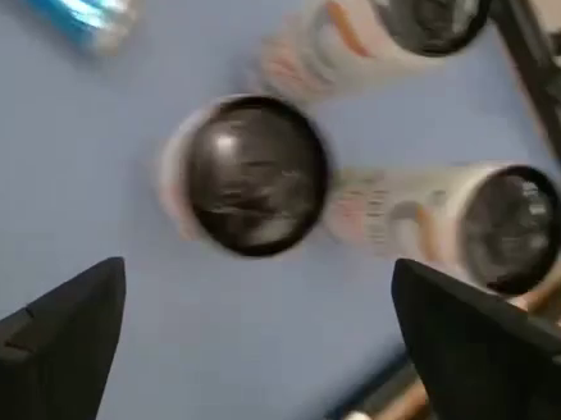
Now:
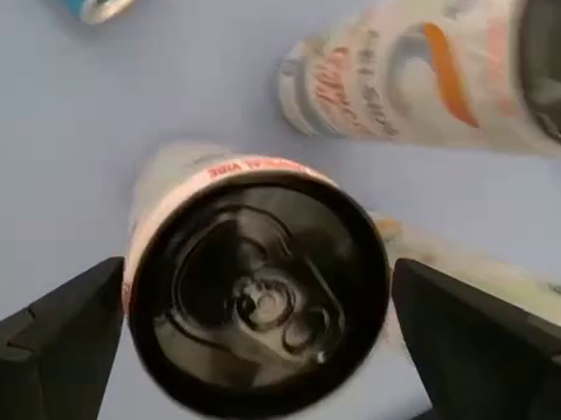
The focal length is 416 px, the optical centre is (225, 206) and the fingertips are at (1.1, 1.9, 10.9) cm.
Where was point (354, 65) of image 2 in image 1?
[293, 44]
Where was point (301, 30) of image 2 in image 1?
[254, 33]
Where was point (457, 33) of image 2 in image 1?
[343, 1]
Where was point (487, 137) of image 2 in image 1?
[380, 63]
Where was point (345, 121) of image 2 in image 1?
[299, 87]
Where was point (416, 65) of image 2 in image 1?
[328, 29]
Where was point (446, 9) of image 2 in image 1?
out of view
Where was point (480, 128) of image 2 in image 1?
[373, 58]
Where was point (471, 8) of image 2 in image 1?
out of view
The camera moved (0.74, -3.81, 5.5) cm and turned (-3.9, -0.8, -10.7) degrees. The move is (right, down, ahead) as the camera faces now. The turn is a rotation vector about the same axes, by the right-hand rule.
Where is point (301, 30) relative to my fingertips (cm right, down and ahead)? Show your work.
Match in image 1: (254, 33)
Lens distortion: small
Without the rotation = (254, 33) rotated by (3.9, 0.8, 10.7) degrees = (296, 8)
Disparity in y = 8 − 30 = -22 px
Pixels from centre = 8 − 206 = -198 px
Depth = (focal length × move down − pixels from centre × move ahead) ÷ disparity = (416 × (-3.81) − (-198) × 5.5) ÷ (-22) = (-1584.96 − (-1089)) ÷ (-22) = -495.96 ÷ (-22) = 22.5 cm
Right of the camera = (x − centre x) × depth ÷ focal length = (301 − 225) × 22.5 ÷ 416 = 4.1 cm
Down from the camera = (y − centre y) × depth ÷ focal length = (30 − 206) × 22.5 ÷ 416 = -9.5 cm
Offset = (right, down, depth) − fingertips = (4.1, -9.5, 22.5) − (1.1, 1.9, 10.9) = (3.0, -11.4, 11.6) cm
If I closed now, would that point be between the fingertips? no
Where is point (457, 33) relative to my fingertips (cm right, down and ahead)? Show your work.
Match in image 1: (343, 1)
Lens distortion: small
Without the rotation = (343, 1) rotated by (3.9, 0.8, 10.7) degrees = (394, -9)
Disparity in x = 394 − 457 = -63 px
Pixels from centre = 394 − 225 = 169 px
Depth = (focal length × move right − pixels from centre × move ahead) ÷ disparity = (416 × 0.74 − 169 × 5.5) ÷ (-63) = (307.84 − 929.5) ÷ (-63) = -621.66 ÷ (-63) = 9.9 cm
Right of the camera = (x − centre x) × depth ÷ focal length = (457 − 225) × 9.9 ÷ 416 = 5.5 cm
Down from the camera = (y − centre y) × depth ÷ focal length = (33 − 206) × 9.9 ÷ 416 = -4.1 cm
Offset = (right, down, depth) − fingertips = (5.5, -4.1, 9.9) − (1.1, 1.9, 10.9) = (4.4, -6.0, -1.0) cm
If I closed now, would that point be between the fingertips? no
